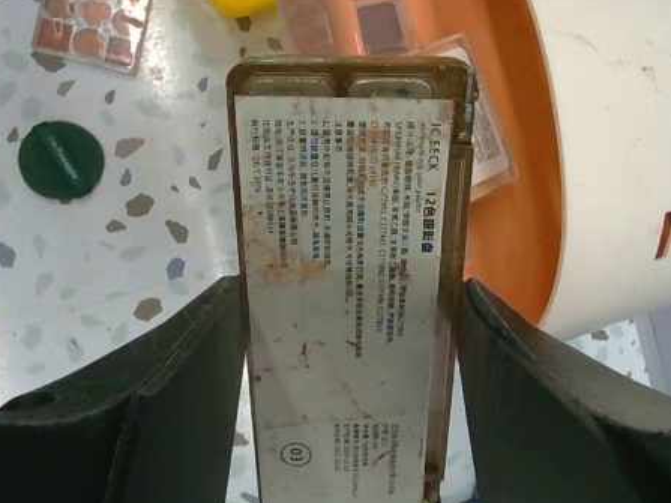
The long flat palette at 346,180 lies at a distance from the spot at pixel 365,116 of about 15 mm.
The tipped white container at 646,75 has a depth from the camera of 222 mm.
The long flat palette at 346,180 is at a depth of 126 mm.
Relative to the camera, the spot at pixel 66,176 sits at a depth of 385 mm.
